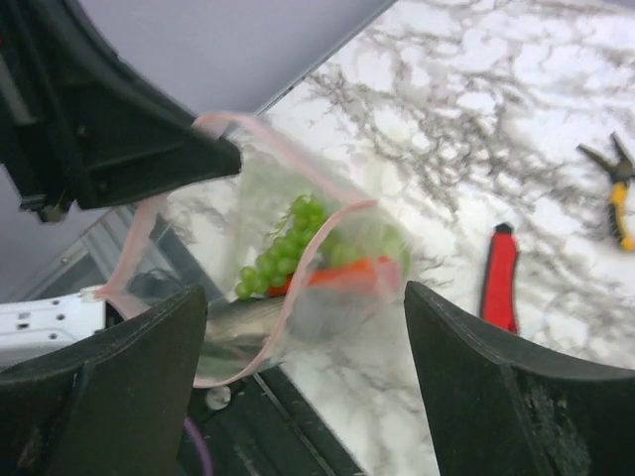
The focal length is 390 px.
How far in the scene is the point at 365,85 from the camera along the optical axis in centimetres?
63.3

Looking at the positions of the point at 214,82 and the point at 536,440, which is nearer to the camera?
the point at 536,440

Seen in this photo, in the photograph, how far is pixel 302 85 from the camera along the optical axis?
671mm

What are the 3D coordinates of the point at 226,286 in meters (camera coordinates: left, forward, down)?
(0.128, 0.535, 0.063)

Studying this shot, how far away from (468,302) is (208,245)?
364mm

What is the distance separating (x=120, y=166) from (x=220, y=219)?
39.0 centimetres

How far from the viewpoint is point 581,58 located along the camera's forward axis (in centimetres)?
55.3

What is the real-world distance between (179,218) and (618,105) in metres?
0.639

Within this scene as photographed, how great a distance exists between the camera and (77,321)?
1.198 feet

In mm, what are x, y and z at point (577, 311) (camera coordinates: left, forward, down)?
(-277, 413, 77)

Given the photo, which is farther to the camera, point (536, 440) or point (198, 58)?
point (198, 58)

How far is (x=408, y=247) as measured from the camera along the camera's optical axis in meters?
0.493

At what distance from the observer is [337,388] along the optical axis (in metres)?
0.442

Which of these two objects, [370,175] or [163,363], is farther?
[370,175]

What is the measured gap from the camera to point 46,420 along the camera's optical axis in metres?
0.062

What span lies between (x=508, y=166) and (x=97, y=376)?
1.757 ft

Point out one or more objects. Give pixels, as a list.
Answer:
- grey fish (239, 321)

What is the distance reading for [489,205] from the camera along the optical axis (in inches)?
19.30
